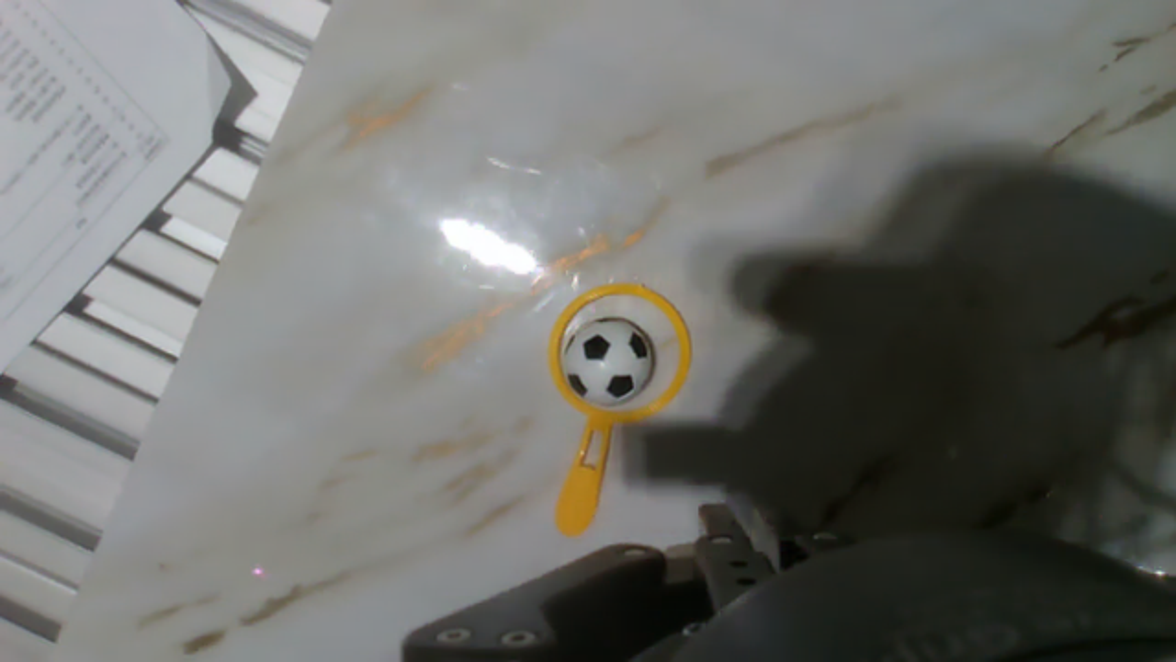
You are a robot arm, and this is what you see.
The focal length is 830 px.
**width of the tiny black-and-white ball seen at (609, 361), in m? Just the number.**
0.036

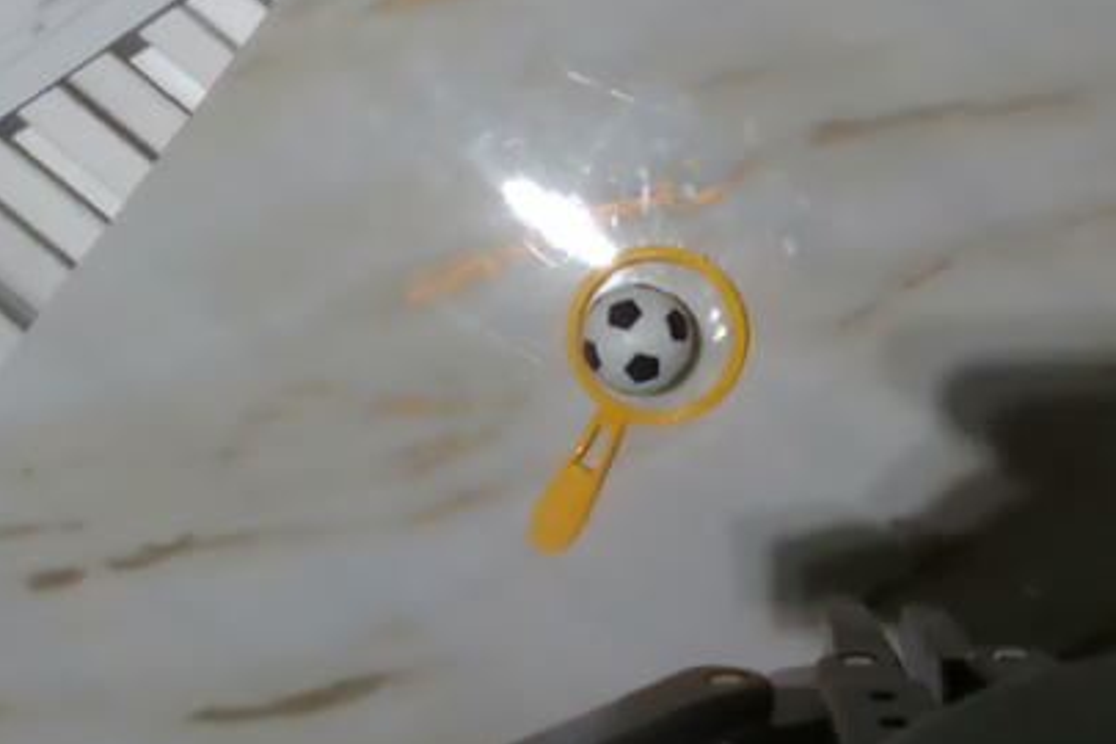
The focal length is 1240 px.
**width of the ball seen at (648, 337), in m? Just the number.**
0.038

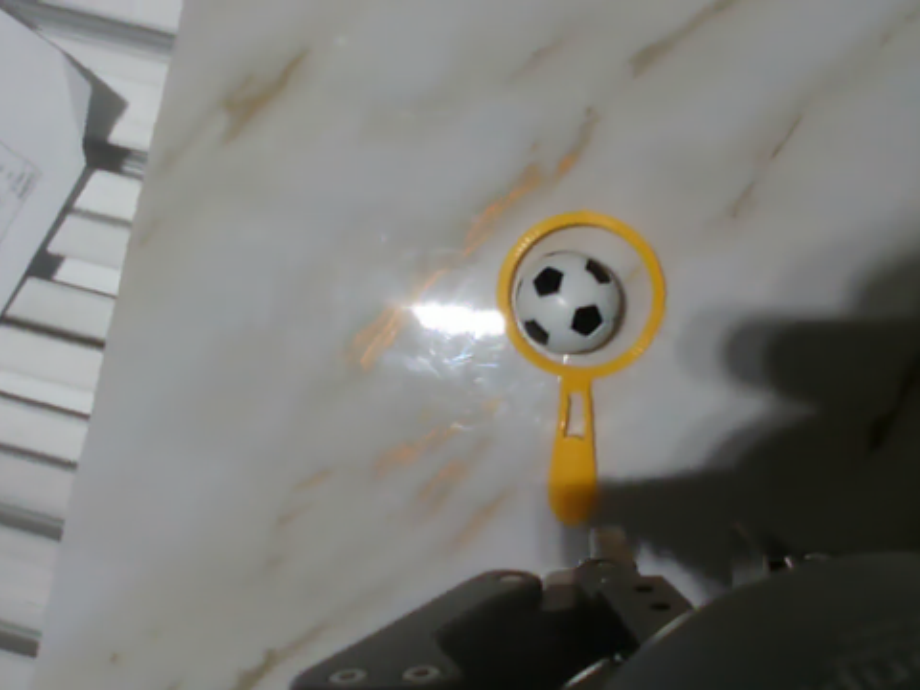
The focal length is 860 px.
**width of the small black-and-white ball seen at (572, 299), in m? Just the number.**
0.036

